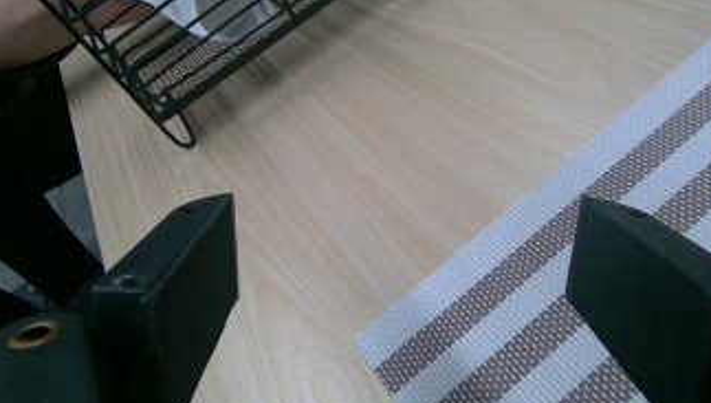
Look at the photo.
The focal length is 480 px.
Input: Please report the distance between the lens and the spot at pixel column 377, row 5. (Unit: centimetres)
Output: about 31.0 cm
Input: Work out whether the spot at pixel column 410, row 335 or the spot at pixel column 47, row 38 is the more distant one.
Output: the spot at pixel column 47, row 38
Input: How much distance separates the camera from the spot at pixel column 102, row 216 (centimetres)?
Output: about 28.7 cm
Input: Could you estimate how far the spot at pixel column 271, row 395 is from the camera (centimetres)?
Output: about 17.9 cm
